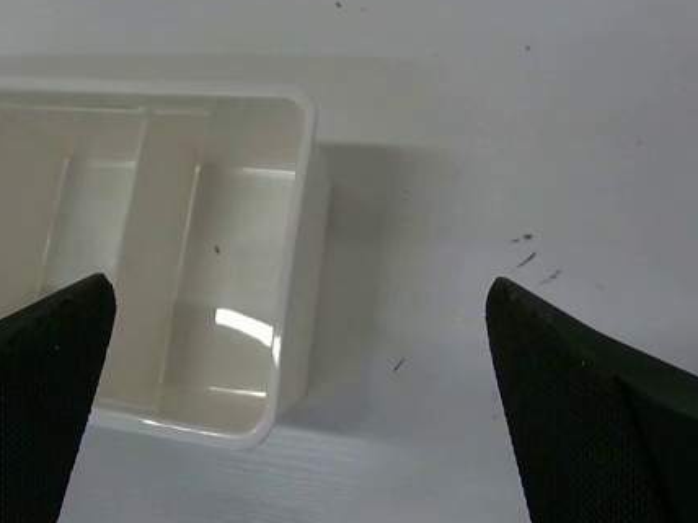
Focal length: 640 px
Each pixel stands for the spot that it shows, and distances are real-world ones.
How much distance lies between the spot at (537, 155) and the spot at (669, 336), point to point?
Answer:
roughly 4.1 inches
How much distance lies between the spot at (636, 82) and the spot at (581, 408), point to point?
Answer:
roughly 10.7 inches
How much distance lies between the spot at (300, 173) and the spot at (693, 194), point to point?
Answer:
roughly 7.5 inches
